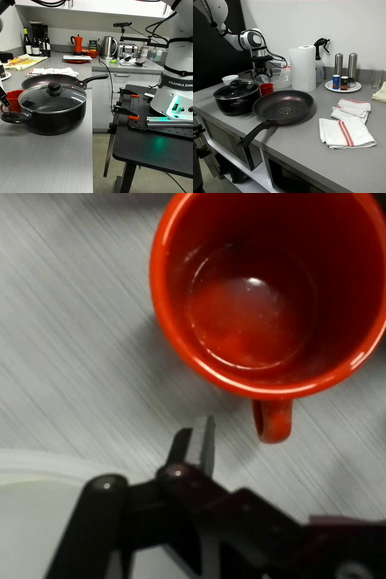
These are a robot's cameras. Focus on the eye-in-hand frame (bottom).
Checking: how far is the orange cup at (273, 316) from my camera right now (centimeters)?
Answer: The orange cup at (273, 316) sits about 22.4 centimeters away.
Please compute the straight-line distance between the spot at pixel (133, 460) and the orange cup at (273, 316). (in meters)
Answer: Somewhere around 0.117 meters.
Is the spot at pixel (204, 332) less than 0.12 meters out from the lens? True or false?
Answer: false
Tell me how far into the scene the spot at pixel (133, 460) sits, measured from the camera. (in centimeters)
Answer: The camera is 23.5 centimeters from the spot at pixel (133, 460).
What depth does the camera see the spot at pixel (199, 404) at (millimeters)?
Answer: I'd estimate 230 millimeters.
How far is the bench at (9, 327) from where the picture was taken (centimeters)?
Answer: Around 23.6 centimeters.
